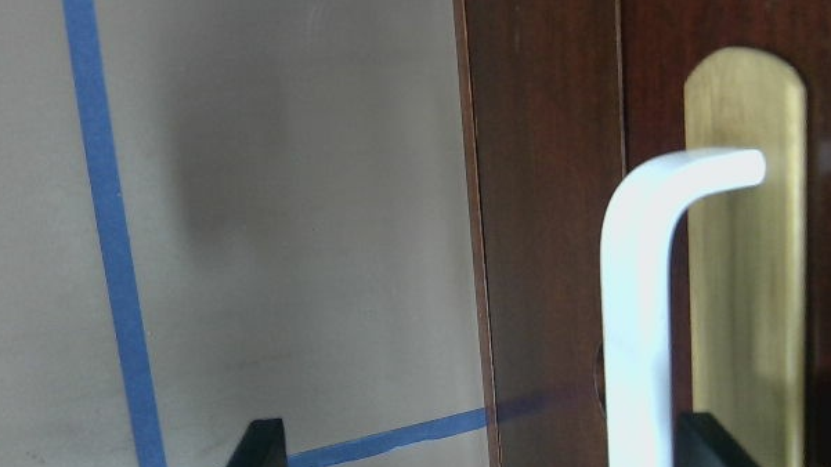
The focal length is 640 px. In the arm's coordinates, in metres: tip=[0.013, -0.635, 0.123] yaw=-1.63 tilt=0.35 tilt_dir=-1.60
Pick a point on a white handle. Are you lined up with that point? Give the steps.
White handle: pixel (651, 198)
Spot straight below the gripper: (359, 307)
Error right in the picture ≈ 0.021 m
Error up in the picture ≈ 0.061 m
Picture right, in the arm's axes = (cos(yaw), sin(yaw)) = (cos(-1.63), sin(-1.63)) = (-0.059, -0.998)
Picture up, in the arm's axes = (-sin(yaw), cos(yaw)) = (0.998, -0.059)
Move = error right * picture right + error up * picture up = 0.021 * (-0.059, -0.998) + 0.061 * (0.998, -0.059) = (0.060, -0.025) m
Target = tip + move = (0.013, -0.635) + (0.060, -0.025) = (0.073, -0.660) m
Distance to move = sqrt(0.060^2 + (-0.025)^2) = 0.065 m
Lined up (within 0.02 m)? 0.065 >= 0.02, so no
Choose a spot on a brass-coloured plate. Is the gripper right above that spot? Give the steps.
Brass-coloured plate: pixel (744, 94)
Spot straight below the gripper: (359, 307)
Error right in the picture ≈ 0.044 m
Error up in the picture ≈ 0.081 m
Picture right, in the arm's axes = (cos(yaw), sin(yaw)) = (cos(-1.63), sin(-1.63)) = (-0.059, -0.998)
Picture up, in the arm's axes = (-sin(yaw), cos(yaw)) = (0.998, -0.059)
Move = error right * picture right + error up * picture up = 0.044 * (-0.059, -0.998) + 0.081 * (0.998, -0.059) = (0.078, -0.049) m
Target = tip + move = (0.013, -0.635) + (0.078, -0.049) = (0.091, -0.684) m
Distance to move = sqrt(0.078^2 + (-0.049)^2) = 0.092 m
Lined up (within 0.02 m)? 0.092 >= 0.02, so no
